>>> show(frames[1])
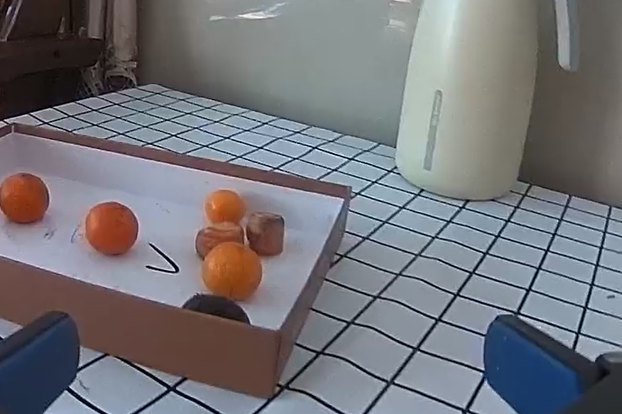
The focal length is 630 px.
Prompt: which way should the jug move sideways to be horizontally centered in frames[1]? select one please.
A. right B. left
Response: B.

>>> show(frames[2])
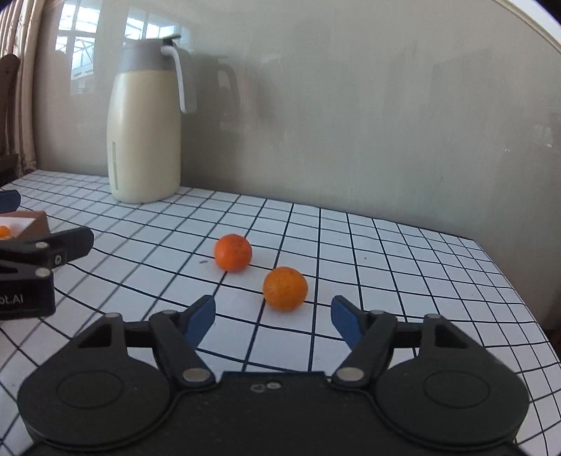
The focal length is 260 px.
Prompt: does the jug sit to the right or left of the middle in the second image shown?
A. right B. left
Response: B.

